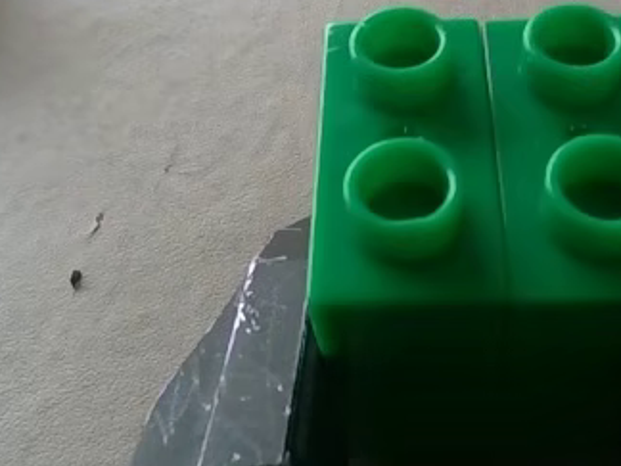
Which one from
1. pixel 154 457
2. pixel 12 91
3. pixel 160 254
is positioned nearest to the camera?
pixel 154 457

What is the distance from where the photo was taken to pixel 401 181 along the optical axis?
0.07 metres

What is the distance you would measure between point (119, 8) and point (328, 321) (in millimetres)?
98

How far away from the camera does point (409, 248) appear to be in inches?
2.48

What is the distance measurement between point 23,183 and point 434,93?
0.07 m

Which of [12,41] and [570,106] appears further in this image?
[12,41]

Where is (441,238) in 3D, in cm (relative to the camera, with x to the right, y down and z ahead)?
(1.1, 0.0, 6.3)

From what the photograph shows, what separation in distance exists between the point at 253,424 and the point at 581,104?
0.140ft

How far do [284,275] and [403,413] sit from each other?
19 mm

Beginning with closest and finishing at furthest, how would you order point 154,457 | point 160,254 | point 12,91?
point 154,457
point 160,254
point 12,91

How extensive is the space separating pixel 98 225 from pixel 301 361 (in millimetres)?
57

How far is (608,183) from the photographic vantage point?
0.07m

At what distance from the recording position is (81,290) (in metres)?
0.11

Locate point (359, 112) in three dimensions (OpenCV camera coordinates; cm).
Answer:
(0.5, -1.2, 7.5)

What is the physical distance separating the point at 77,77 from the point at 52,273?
0.130 feet

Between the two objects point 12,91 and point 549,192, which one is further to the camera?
point 12,91

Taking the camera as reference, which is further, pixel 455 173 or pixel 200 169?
pixel 200 169

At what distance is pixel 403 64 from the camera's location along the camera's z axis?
0.08 metres

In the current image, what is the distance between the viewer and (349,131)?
2.89 inches

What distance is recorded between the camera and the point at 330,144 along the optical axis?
0.239 feet

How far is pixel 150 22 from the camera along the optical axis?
137mm

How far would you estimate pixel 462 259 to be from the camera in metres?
0.06

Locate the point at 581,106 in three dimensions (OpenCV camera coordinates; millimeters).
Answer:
(27, -12, 71)
